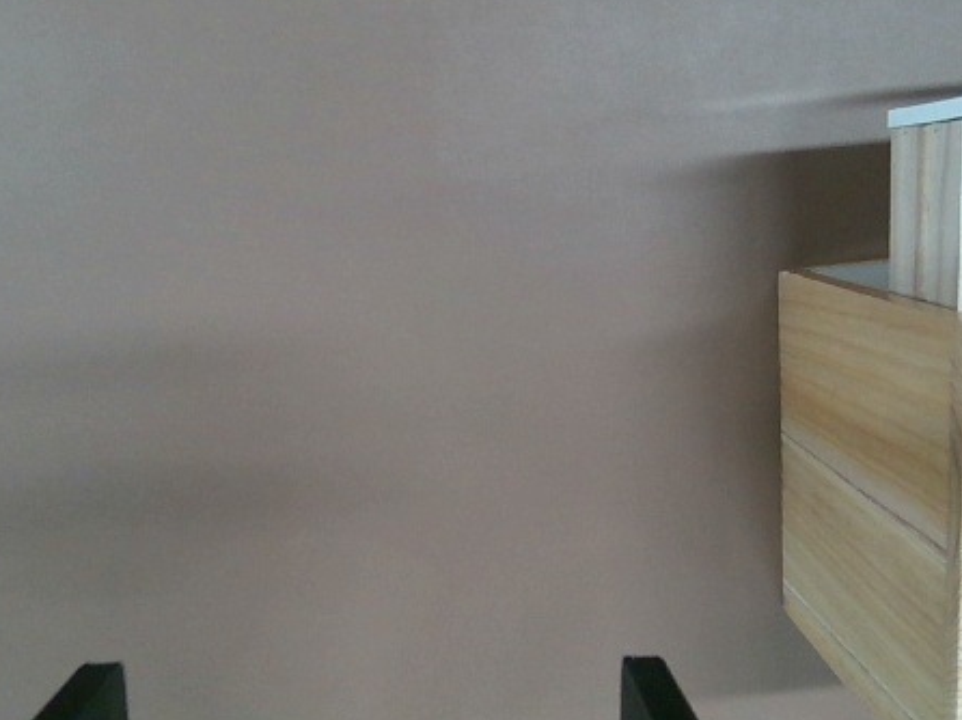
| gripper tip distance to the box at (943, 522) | 36 cm. |
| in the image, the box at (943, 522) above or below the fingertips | Above. |
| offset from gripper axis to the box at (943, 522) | Right 26 cm / down 4 cm. |
